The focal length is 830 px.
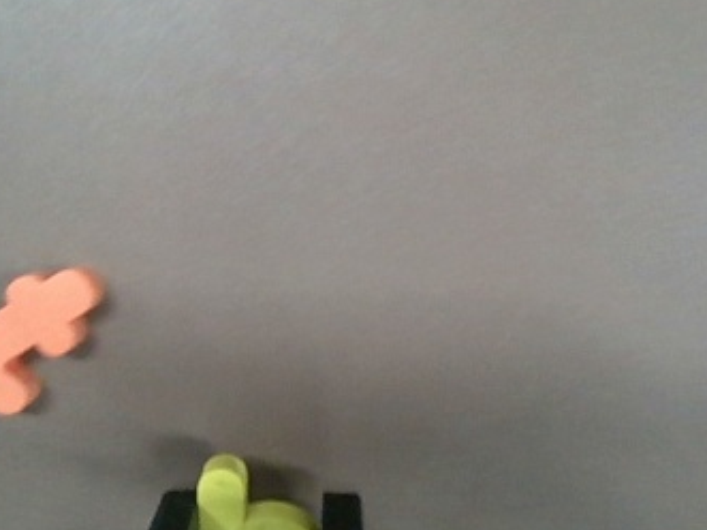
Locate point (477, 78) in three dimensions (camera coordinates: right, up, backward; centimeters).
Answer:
(2.4, 3.7, -16.2)

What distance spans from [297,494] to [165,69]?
8.9 centimetres

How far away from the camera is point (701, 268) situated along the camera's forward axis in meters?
0.169

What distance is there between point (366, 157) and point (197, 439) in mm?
66

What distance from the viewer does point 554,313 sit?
16.8 cm

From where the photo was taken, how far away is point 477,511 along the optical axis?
17.2 cm

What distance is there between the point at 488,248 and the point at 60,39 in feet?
0.305

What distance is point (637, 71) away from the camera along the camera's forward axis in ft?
0.538

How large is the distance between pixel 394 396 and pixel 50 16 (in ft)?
0.330

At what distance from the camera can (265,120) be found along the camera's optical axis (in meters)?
0.161

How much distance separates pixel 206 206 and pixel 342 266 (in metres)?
0.029

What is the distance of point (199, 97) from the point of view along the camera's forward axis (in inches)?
6.27

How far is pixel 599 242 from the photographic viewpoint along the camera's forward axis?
6.59 inches

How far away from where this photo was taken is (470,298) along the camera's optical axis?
16.7 cm

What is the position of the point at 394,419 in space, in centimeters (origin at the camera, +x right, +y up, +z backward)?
(0.8, -3.1, -16.9)

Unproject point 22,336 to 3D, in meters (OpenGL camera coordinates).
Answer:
(-0.063, -0.014, -0.154)

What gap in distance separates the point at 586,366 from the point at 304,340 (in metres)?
0.057

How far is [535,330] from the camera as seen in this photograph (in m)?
0.168
